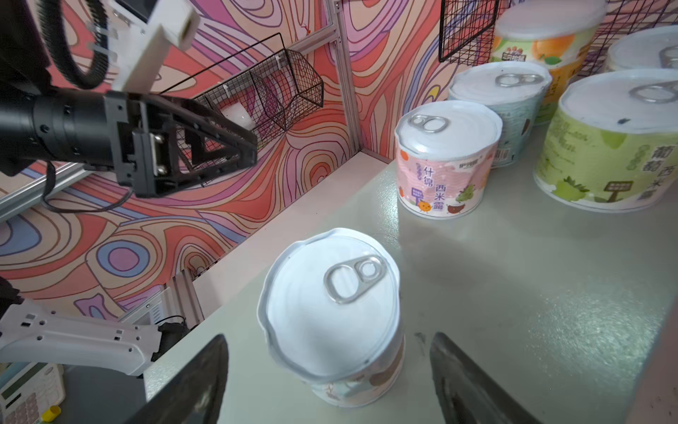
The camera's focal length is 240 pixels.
**Can you tell how far the surface at [52, 229] is from the camera in millimetres? Use a full sentence.**
Relative to the camera, the surface at [52, 229] sits at a depth of 526mm.

**Measure the straight-line distance from the pale blue can at [504, 106] to the surface at [259, 402]. Measure in millimetres. Use a full sentence.**
As the crow flies, the pale blue can at [504, 106] to the surface at [259, 402] is 271mm.

**Looking at this photo, what's the depth of the pale blue can at [504, 106] in millimetres? Tell me briefly.**
The depth of the pale blue can at [504, 106] is 190mm.

**depth from camera for the surface at [259, 402]
Measure in millimetres. Tell me briefly.**
The surface at [259, 402] lies at roughly 152mm from the camera.

**Distance of the surface at [409, 86] relative to the surface at [524, 302] in millimetres? Use a full sentence.**
The distance separating the surface at [524, 302] and the surface at [409, 86] is roughly 628mm.

**Depth reading at the surface at [524, 302] in millimetres? Tell me briefly.**
The camera is separated from the surface at [524, 302] by 150mm.

**How far is the surface at [409, 86] beyond the surface at [245, 324] as seen from the camera in millimetres? Use a full sentence.**
The offset in depth of the surface at [409, 86] relative to the surface at [245, 324] is 457mm.

